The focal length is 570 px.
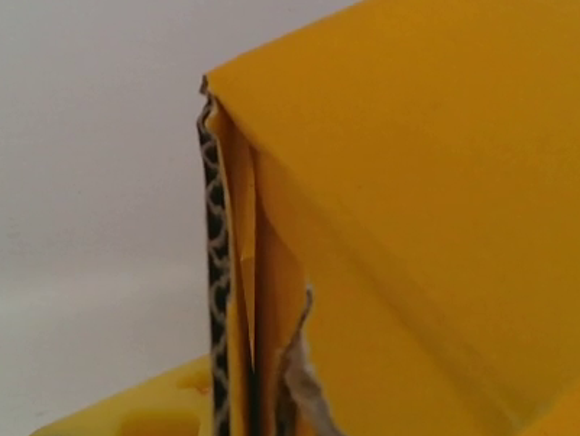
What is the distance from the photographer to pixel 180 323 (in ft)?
0.802

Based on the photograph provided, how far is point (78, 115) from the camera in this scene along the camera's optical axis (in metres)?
0.259

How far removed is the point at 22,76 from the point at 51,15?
37 millimetres

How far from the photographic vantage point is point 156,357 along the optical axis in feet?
0.781

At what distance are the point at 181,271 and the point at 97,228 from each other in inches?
1.64

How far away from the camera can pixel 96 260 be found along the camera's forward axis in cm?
24.2

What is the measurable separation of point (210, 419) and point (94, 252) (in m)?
0.188

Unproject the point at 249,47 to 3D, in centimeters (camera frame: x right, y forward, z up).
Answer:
(-2.2, 29.5, 9.1)

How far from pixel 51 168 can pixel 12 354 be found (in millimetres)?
80

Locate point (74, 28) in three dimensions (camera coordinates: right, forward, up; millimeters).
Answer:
(-108, 270, 95)

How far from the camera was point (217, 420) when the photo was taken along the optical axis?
0.229ft

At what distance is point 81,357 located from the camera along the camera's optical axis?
9.06 inches

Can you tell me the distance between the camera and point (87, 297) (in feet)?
0.778

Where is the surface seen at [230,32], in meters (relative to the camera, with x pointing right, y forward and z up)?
(-0.032, 0.294, 0.099)

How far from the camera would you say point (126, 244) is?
0.814ft

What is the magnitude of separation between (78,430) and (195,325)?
7.12 inches

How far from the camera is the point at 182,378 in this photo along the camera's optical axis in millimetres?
82

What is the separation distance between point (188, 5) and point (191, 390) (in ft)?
0.844
